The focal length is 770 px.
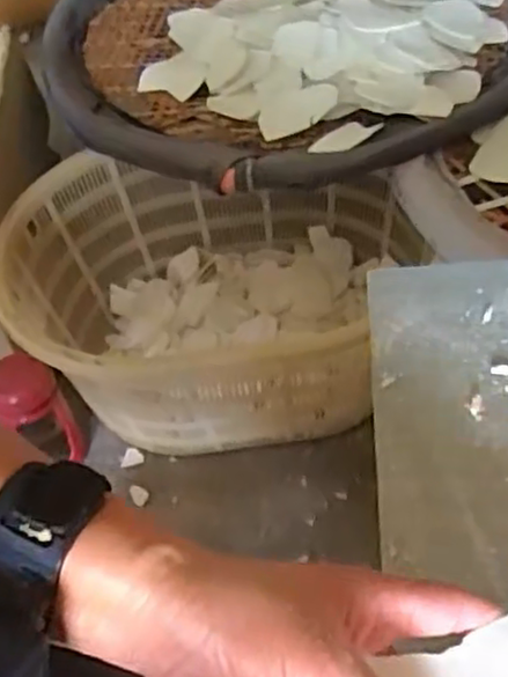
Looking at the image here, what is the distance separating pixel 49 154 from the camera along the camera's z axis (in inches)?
54.58

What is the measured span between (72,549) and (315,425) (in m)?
0.776

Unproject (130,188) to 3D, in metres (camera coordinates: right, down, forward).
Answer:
(-0.195, -0.239, 1.204)

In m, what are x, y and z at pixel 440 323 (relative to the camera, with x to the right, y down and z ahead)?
(0.118, -0.010, 0.485)

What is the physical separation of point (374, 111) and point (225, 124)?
0.224 meters

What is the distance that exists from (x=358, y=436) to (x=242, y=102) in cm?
51.8

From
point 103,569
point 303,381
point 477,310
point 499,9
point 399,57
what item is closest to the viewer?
point 103,569

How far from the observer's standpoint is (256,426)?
3.411ft

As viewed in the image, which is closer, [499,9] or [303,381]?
[303,381]

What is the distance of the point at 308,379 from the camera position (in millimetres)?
921

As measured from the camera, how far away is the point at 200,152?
3.484 ft

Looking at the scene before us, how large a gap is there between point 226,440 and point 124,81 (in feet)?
2.112

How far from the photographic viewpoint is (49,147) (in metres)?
1.385

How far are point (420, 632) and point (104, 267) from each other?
996 millimetres

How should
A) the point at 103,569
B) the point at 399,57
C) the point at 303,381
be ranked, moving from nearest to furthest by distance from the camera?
the point at 103,569 < the point at 303,381 < the point at 399,57

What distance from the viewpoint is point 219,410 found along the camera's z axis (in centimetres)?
98.3

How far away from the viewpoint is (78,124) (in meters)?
1.158

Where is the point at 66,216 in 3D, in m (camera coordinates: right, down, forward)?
(-0.284, -0.187, 1.170)

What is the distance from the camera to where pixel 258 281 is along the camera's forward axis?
1.231 meters

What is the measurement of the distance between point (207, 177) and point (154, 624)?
794 mm

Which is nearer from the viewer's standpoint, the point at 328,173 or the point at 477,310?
the point at 477,310

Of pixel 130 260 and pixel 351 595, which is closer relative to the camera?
pixel 351 595

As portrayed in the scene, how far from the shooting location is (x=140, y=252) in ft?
4.172
